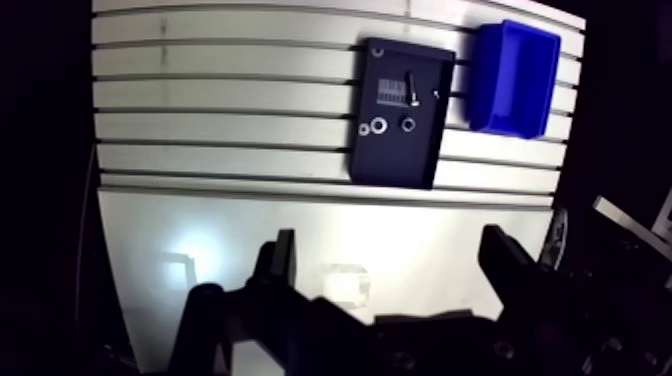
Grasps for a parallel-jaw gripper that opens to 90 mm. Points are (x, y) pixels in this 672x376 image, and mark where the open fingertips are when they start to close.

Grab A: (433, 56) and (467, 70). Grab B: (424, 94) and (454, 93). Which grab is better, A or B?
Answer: B

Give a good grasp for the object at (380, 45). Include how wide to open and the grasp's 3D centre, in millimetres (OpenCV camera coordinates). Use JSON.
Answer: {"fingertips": [[349, 110], [370, 112]], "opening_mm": 31, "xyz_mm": [54, -113, 534]}

